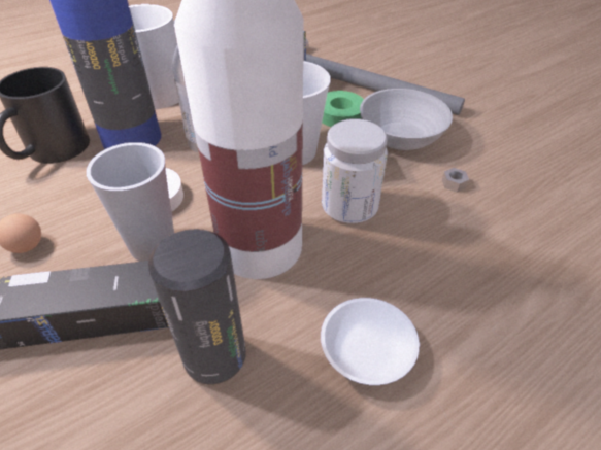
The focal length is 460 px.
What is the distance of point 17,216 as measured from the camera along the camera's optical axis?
1.506ft

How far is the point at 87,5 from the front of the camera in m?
0.461

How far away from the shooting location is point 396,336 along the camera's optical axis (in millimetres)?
403

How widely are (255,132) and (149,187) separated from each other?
122 millimetres

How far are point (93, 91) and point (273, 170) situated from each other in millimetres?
291

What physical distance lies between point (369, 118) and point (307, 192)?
15.3 cm

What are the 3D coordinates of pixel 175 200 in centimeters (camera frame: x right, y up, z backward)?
(-13.9, 2.7, -51.8)

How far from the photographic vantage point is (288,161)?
0.369 m

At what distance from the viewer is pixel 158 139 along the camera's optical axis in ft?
1.999

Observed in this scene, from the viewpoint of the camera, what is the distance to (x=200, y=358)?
34.5cm

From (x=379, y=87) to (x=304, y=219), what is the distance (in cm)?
28.8

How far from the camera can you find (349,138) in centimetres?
45.3

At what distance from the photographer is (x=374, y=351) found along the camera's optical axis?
1.299 feet

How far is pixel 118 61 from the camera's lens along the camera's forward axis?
509 mm

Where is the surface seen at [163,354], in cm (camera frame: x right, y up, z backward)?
(-11.7, -11.1, -39.8)

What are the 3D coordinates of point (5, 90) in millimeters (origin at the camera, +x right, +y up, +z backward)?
(-349, 160, -550)

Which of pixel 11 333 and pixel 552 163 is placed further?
pixel 552 163

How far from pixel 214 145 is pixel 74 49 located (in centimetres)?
26.3

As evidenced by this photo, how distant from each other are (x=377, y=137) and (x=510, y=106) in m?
0.334
